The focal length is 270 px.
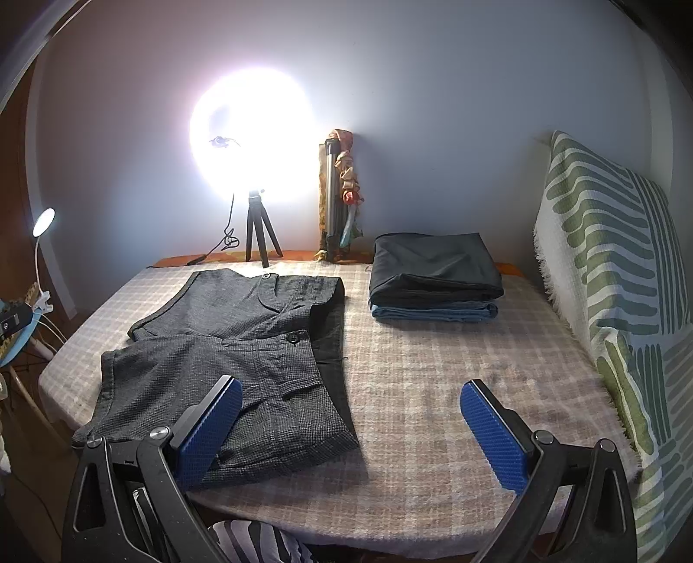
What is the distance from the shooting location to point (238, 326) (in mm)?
418

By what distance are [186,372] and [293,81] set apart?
2.126ft

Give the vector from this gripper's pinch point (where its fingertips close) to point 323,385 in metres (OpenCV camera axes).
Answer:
(-0.033, 0.072, 0.194)

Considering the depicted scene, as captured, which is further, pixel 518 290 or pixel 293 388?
pixel 518 290

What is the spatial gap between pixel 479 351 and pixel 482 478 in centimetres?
21.4

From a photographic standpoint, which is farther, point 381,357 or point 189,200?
point 189,200

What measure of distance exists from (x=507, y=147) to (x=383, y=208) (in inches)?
14.70

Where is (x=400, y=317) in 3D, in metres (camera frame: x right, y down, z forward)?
(0.090, 0.033, 0.456)

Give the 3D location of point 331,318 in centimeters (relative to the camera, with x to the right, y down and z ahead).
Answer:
(-2.9, 3.5, 45.6)

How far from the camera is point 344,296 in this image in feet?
1.72

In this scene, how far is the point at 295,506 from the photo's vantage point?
205 mm

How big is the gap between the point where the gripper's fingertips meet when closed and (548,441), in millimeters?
95

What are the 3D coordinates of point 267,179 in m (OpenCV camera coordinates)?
(-0.206, -0.301, 0.611)

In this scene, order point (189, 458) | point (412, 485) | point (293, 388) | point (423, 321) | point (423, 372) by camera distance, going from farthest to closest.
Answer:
point (423, 321)
point (423, 372)
point (293, 388)
point (412, 485)
point (189, 458)

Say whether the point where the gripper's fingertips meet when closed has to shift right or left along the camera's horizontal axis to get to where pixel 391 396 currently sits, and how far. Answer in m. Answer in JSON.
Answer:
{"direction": "right", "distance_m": 0.054}

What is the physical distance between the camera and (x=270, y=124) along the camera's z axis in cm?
50.2

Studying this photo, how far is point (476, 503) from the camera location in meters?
0.19

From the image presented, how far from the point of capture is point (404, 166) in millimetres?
577

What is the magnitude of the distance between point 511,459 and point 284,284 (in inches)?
19.88

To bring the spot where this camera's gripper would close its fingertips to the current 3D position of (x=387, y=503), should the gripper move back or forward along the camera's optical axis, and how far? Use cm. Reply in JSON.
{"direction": "forward", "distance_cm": 7.8}

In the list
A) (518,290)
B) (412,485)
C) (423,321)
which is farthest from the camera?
(518,290)

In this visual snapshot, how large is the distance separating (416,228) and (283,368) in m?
0.49

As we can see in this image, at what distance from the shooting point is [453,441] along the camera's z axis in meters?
0.26

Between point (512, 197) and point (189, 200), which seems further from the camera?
point (189, 200)

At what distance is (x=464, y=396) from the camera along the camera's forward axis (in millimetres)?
106

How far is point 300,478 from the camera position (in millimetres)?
232

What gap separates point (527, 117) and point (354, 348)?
2.281ft
